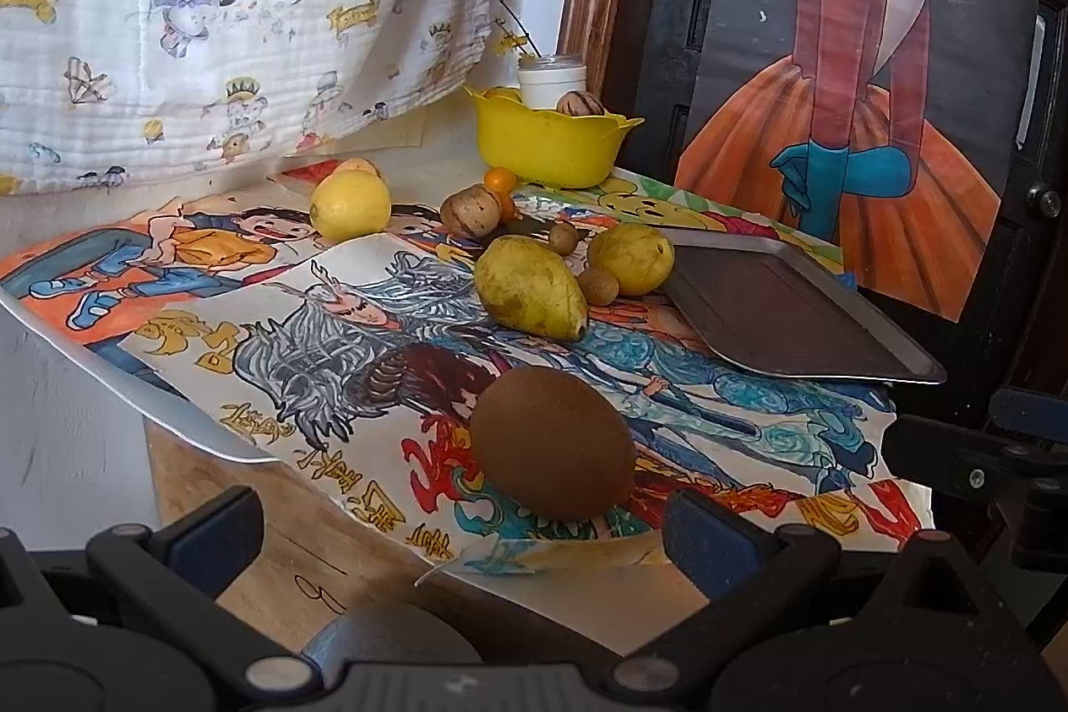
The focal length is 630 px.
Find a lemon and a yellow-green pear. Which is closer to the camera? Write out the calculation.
Lemon: pixel (351, 205), depth ≈ 42.9 cm
Yellow-green pear: pixel (529, 286), depth ≈ 33.8 cm
Comparison: 33.8 < 42.9
Closer: yellow-green pear
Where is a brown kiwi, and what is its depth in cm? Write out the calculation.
Position in the image: (554, 442)
Edges: (477, 401), (632, 488)
Apparent size = √((632 - 477)² + (488 - 401)²) = 178 px
Physical size ≈ 6.4 cm
Depth = focal length · physical size / apparent size = 630 · 6.4 / 178 = 22.7 cm
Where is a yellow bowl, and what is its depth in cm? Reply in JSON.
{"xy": [554, 143], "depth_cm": 66.9}
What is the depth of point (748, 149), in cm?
94.8
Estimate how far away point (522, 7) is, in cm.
82.2
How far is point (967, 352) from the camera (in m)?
0.87
